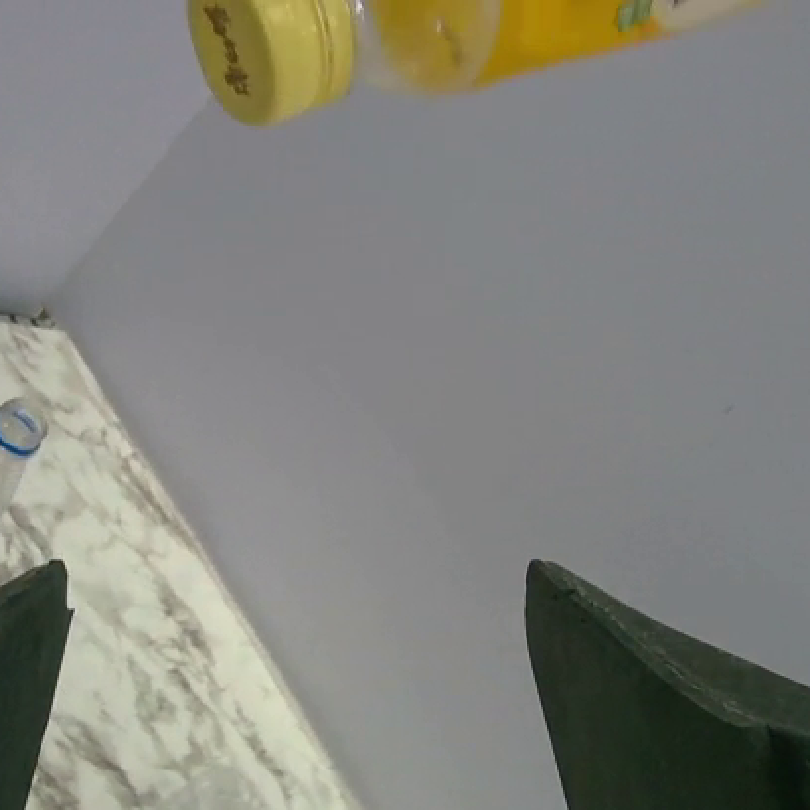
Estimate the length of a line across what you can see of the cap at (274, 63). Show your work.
Actual span ≈ 2.9 cm
Edge pixels: (200, 63), (352, 63)
Apparent span = 352 − 200 = 152 px
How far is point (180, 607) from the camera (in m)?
0.77
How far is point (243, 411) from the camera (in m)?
0.83
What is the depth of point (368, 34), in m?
0.15
